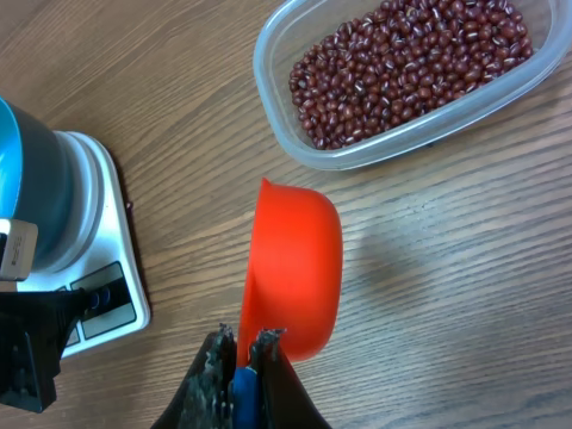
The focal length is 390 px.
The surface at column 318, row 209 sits five inches from the camera.
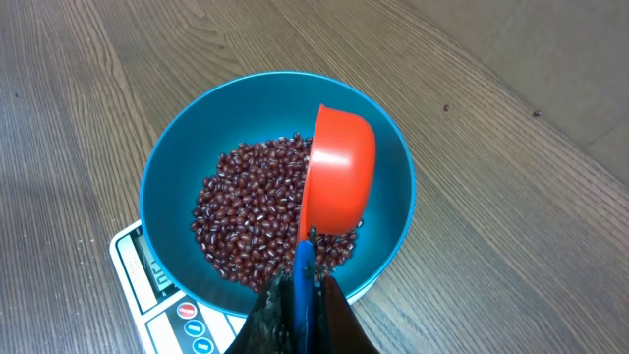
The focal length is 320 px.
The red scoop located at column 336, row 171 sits five inches from the camera.
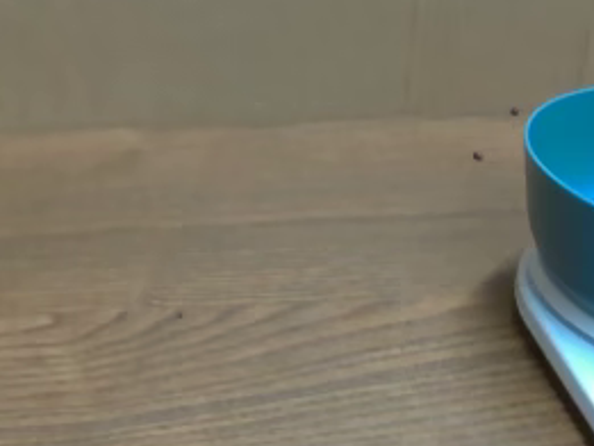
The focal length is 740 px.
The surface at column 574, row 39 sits twenty-four inches from the camera.
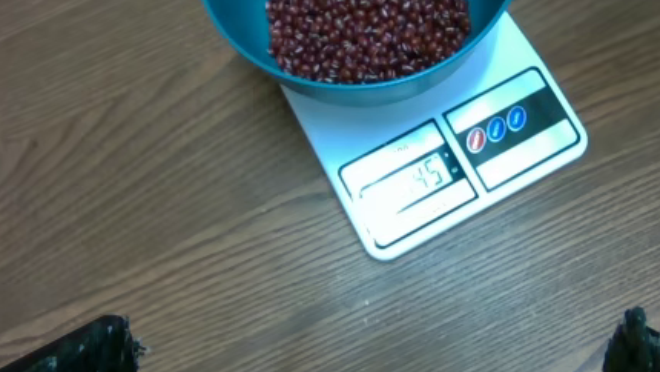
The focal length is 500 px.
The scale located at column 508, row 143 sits twelve inches from the camera.
